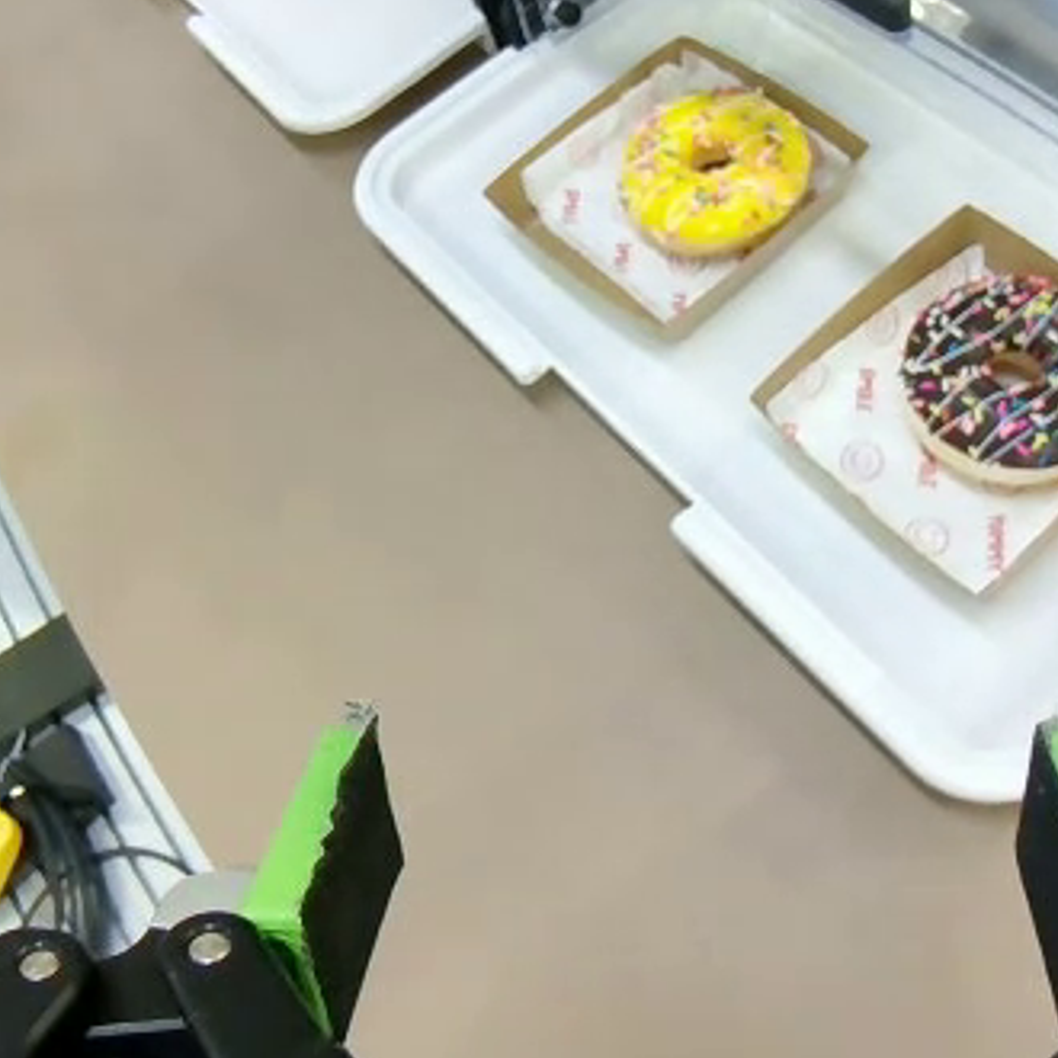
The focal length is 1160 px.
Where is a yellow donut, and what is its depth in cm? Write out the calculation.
Pixel: (716, 174)
Opposite edges: (623, 173), (809, 173)
Span in the image = 809 − 623 = 186 px
Real span ≈ 9.0 cm
Depth = focal length × real span ÷ span in the image = 1160 × 9.0 ÷ 186 = 56.1 cm
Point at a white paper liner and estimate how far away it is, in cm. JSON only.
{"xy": [844, 415], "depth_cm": 49.8}
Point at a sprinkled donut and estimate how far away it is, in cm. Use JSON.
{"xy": [1014, 376], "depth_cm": 45.6}
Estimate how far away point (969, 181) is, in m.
0.549
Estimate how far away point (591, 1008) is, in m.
0.403
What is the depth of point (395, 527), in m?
0.517
